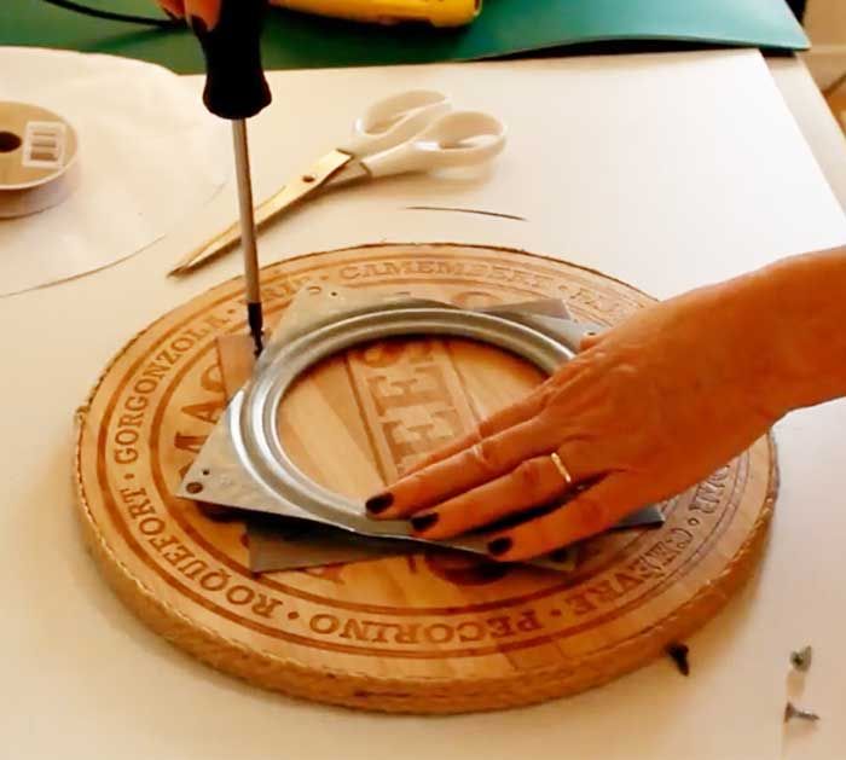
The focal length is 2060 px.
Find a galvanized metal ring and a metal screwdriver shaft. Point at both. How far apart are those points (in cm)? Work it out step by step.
Galvanized metal ring: pixel (335, 341), depth ≈ 83.3 cm
Metal screwdriver shaft: pixel (247, 232), depth ≈ 81.5 cm
Gap in the image plane ≈ 5.5 cm
Depth gap = 83.3 − 81.5 = 1.8 cm
Total distance = √(gap in the image plane² + depth gap²) = √(5.5² + 1.8²) = 5.8 cm
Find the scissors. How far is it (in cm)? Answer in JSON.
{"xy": [381, 155], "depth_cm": 97.4}
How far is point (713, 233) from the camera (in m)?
0.942
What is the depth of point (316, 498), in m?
0.750
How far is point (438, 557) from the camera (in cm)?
74.1
